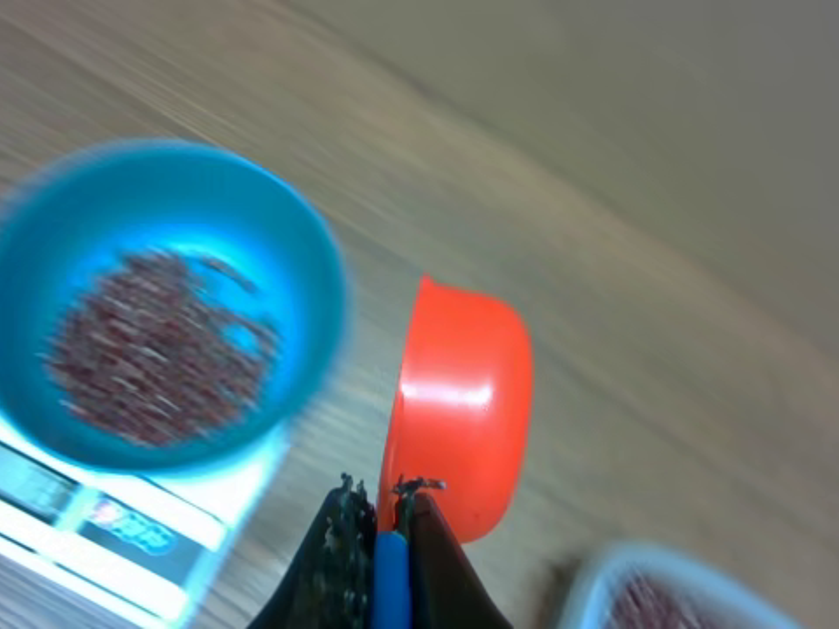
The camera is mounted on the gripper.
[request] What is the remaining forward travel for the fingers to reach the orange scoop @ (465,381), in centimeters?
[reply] 3.1 centimeters.
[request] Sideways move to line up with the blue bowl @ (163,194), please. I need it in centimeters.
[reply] Roughly 13.1 centimeters left for the blue bowl @ (163,194).
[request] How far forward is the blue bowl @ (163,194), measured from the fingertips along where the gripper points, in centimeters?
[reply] 23.9 centimeters or so.
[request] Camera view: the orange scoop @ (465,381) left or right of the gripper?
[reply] I'd say right.
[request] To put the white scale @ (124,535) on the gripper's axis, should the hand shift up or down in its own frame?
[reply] In the gripper's own frame, the vertical direction toward the white scale @ (124,535) is down.
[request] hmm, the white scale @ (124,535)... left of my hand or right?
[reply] For the white scale @ (124,535), it's left.
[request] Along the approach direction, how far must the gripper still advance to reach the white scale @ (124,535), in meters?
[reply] 0.148 meters in the pointing direction.
